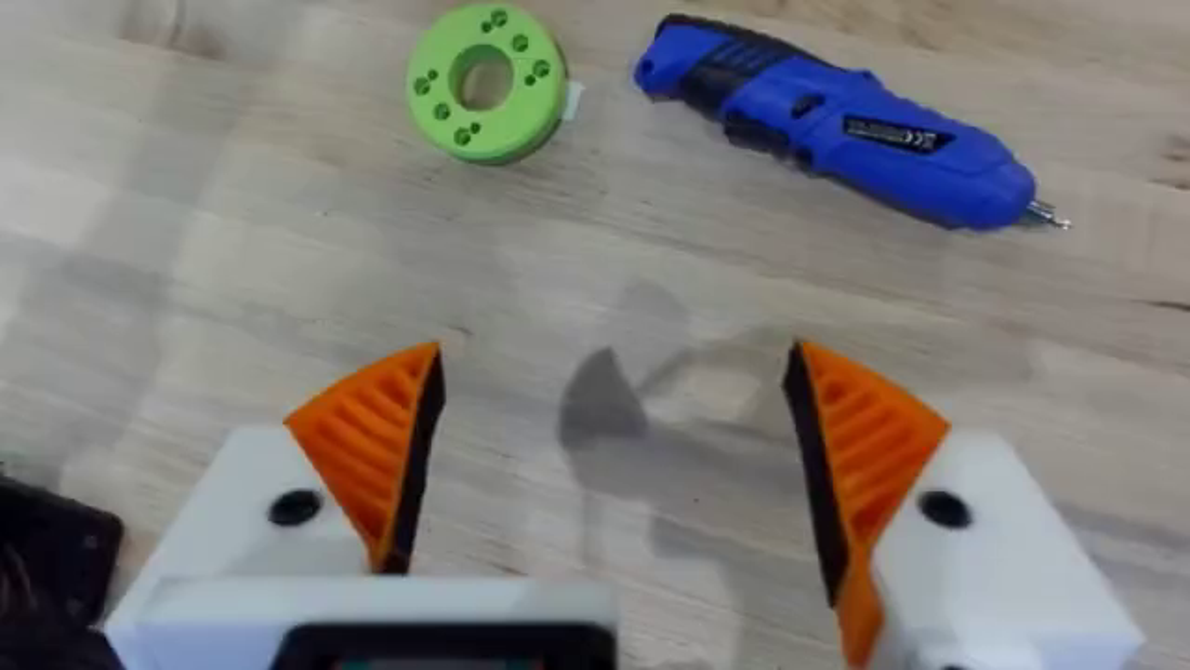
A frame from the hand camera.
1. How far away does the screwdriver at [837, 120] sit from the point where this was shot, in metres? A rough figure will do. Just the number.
0.32
